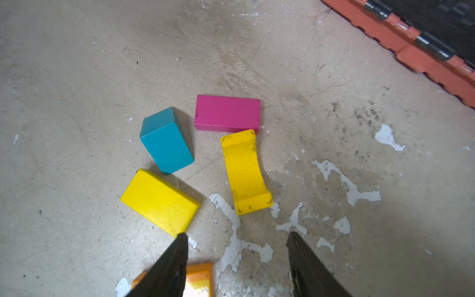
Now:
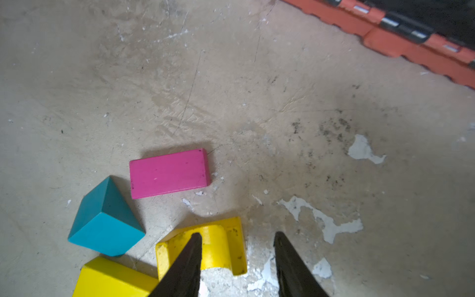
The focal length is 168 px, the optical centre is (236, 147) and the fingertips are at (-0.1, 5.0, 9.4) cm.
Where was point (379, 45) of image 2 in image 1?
[409, 60]
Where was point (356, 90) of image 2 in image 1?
[386, 91]
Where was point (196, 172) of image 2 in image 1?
[253, 116]
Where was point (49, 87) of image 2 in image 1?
[134, 26]
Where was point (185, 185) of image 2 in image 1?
[241, 124]
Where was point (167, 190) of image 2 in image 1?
[226, 124]
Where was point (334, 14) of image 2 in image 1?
[377, 29]
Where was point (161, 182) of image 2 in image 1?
[222, 117]
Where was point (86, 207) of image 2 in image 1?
[152, 121]
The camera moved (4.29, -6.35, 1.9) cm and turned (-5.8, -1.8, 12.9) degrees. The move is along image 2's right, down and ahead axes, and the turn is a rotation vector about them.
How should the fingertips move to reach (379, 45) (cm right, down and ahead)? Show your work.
Same point in image 1: (409, 60)
Lens distortion: small
Without the rotation = (409, 60) rotated by (5.8, 1.8, -12.9) degrees = (405, -9)
Parallax in y = -9 - 45 = -54 px
Pixels from centre = -9 - 147 = -156 px
Depth = (focal length * move down - pixels from centre * move ahead) / parallax = (168 * (-6.35) - (-156) * 1.9) / (-54) = (-1066.8 - (-296.4)) / (-54) = -770.4 / (-54) = 14.3 cm
Right of the camera: about 12.2 cm
Down from the camera: about -8.1 cm
From the fingertips = (right, down, depth) - fingertips = (12.2, -8.1, 14.3) - (-0.1, 5.0, 9.4) = (12.3, -13.1, 4.9) cm
If I closed now, would that point be between the fingertips? no
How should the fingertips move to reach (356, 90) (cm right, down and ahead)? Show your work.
Same point in image 1: (386, 91)
Lens distortion: small
Without the rotation = (386, 91) rotated by (5.8, 1.8, -12.9) degrees = (384, 33)
Parallax in y = 33 - 90 = -57 px
Pixels from centre = 33 - 147 = -114 px
Depth = (focal length * move down - pixels from centre * move ahead) / parallax = (168 * (-6.35) - (-114) * 1.9) / (-57) = (-1066.8 - (-216.6)) / (-57) = -850.2 / (-57) = 14.9 cm
Right of the camera: about 10.6 cm
Down from the camera: about -4.8 cm
From the fingertips = (right, down, depth) - fingertips = (10.6, -4.8, 14.9) - (-0.1, 5.0, 9.4) = (10.7, -9.8, 5.5) cm
If I closed now, would that point be between the fingertips? no
